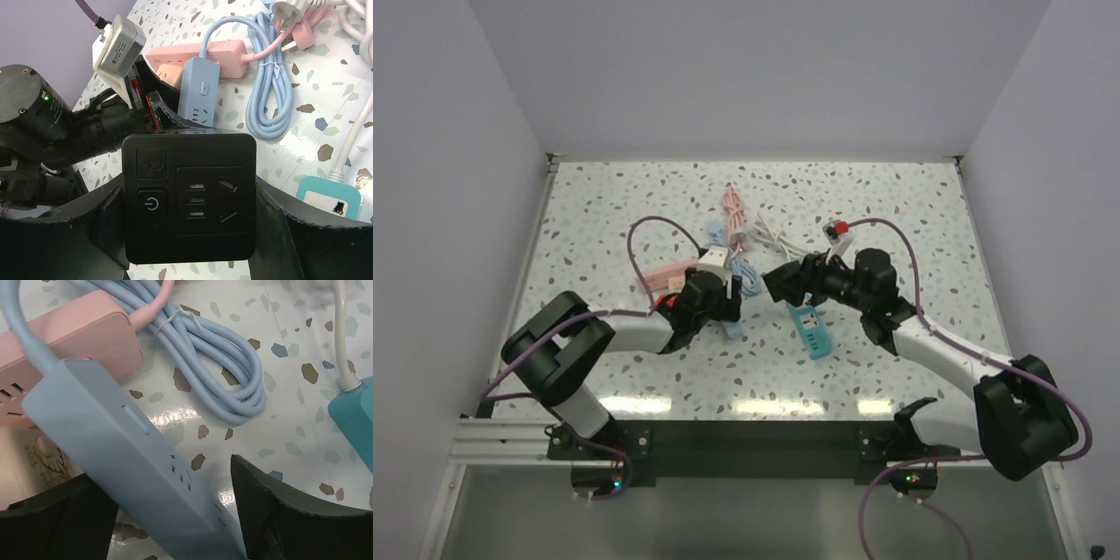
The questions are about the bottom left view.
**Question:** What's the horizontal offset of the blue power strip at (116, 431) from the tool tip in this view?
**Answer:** Around 0.8 inches left.

